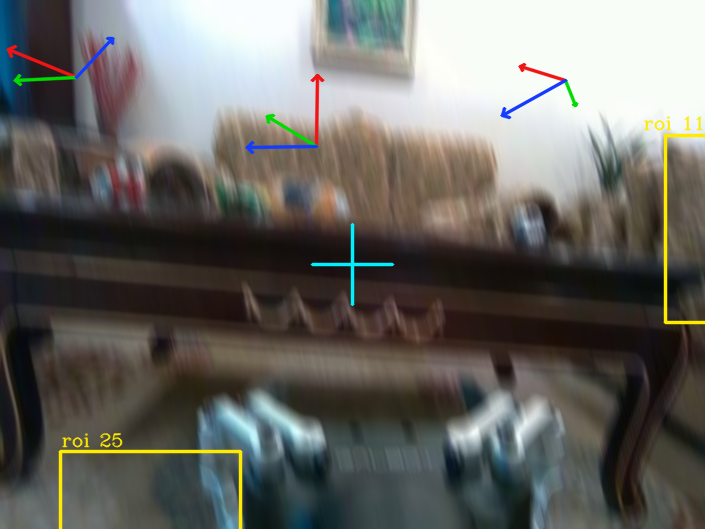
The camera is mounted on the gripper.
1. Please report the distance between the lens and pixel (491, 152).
2.59 m
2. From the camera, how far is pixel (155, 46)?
2.70 m
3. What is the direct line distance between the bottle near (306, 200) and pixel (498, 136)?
2.49 m
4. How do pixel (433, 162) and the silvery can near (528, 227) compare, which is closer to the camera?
The silvery can near (528, 227)
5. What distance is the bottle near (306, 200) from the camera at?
0.87 m
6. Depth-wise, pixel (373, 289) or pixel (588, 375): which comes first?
Pixel (373, 289)
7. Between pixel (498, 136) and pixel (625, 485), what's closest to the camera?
Pixel (625, 485)
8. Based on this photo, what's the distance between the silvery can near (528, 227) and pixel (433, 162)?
1.67 m
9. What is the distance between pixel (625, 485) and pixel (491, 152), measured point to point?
2.01 m
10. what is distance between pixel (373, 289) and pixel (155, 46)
2.78 m
